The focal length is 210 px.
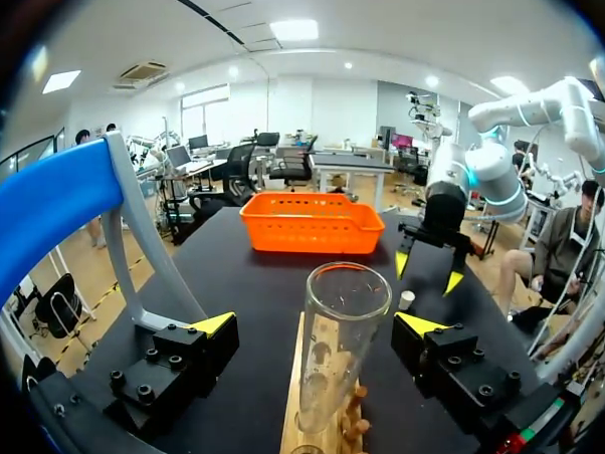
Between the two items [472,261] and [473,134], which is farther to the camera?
[473,134]

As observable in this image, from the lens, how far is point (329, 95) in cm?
438.0

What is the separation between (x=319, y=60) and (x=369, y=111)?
6.153 feet

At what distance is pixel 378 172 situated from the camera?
173.2 cm

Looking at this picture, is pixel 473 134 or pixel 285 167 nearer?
pixel 285 167

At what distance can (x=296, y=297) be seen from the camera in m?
0.33

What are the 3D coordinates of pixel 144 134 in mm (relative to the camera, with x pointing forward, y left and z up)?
(3777, 3881, 2317)

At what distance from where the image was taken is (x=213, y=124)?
4.87m

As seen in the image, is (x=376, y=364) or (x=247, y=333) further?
(x=247, y=333)

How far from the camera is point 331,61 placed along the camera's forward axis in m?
3.22

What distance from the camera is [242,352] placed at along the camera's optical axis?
0.772 feet

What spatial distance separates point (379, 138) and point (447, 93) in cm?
239.1

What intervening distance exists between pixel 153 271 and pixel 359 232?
188.5 cm

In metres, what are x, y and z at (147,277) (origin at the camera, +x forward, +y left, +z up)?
(1.464, 1.364, -0.417)

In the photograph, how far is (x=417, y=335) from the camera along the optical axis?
78 millimetres

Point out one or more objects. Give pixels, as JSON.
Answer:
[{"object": "clear glass test tube", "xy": [338, 354]}]

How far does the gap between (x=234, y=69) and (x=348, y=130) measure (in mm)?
2985

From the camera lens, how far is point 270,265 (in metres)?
0.41
